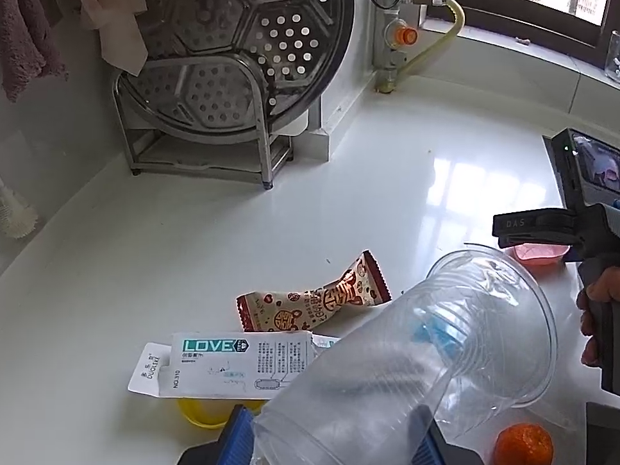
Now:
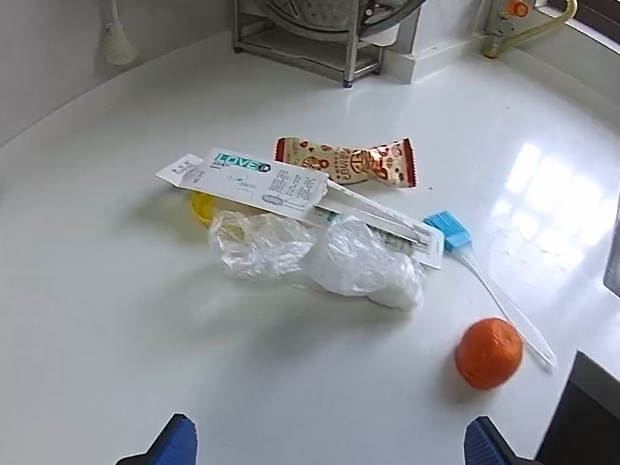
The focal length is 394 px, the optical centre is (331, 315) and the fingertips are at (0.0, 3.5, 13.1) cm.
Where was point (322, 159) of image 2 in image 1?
[293, 310]
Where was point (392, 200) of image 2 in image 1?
[374, 326]
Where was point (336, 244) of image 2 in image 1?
[364, 428]
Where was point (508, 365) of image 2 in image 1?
[545, 464]
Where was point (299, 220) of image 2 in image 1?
[304, 400]
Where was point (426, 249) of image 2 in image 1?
[431, 375]
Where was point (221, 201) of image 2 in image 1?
[213, 402]
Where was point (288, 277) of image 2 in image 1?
out of view
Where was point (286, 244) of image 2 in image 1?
[305, 439]
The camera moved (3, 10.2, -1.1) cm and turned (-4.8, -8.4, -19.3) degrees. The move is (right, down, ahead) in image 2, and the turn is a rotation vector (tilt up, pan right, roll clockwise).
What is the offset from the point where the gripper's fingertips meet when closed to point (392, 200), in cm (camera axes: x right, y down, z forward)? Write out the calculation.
In image 1: (374, 326)
Lens distortion: small
With the camera's turn undone = (374, 326) rotated by (4.8, 8.4, 19.3) degrees = (432, 317)
Parallax in y = 317 - 200 = 117 px
Pixels from centre = 317 - 315 = 2 px
Depth = (focal length · move down - pixels from centre · move ahead) / parallax = (394 · 10.2 - 2 · (-1.1)) / 117 = (4018.8 - (-2.2)) / 117 = 4021 / 117 = 34.4 cm
Right of the camera ≈ 5.5 cm
Down from the camera ≈ -10.5 cm
Offset = (right, down, depth) - fingertips = (5.5, -10.5, 34.4) - (0.0, 3.5, 13.1) = (5.5, -14.0, 21.3) cm
Is that point where the fingertips would close? no
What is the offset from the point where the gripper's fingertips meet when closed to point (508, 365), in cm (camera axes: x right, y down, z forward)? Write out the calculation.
In image 1: (545, 464)
Lens distortion: too large to triangulate
Estimated depth ≈ 22.7 cm
Right of the camera ≈ 11.0 cm
Down from the camera ≈ 3.1 cm
Offset = (right, down, depth) - fingertips = (11.0, 3.1, 22.7) - (0.0, 3.5, 13.1) = (11.0, -0.4, 9.6) cm
Is that point where the fingertips would close? no
